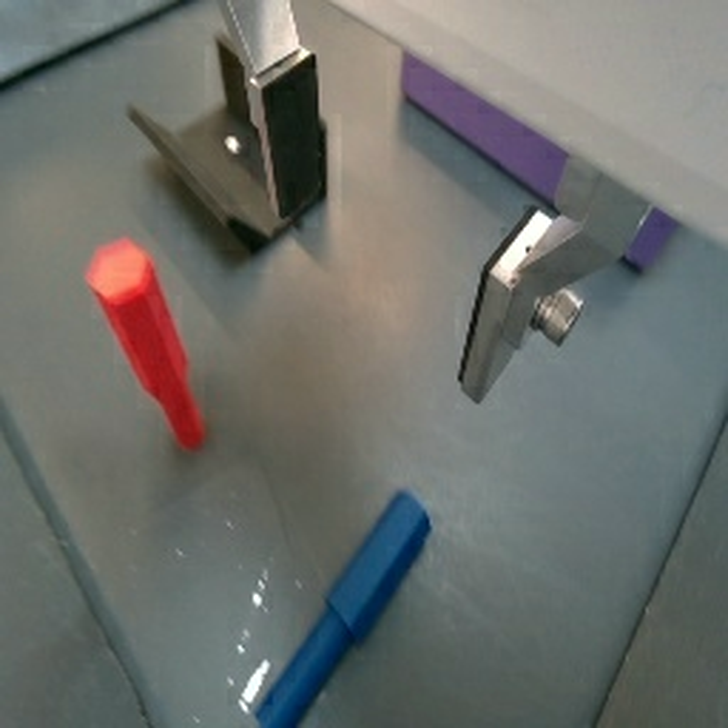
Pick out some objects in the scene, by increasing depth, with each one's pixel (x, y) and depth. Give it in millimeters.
red plastic peg: [120, 274]; 167 mm
black metal bracket: [254, 183]; 331 mm
purple block: [527, 154]; 334 mm

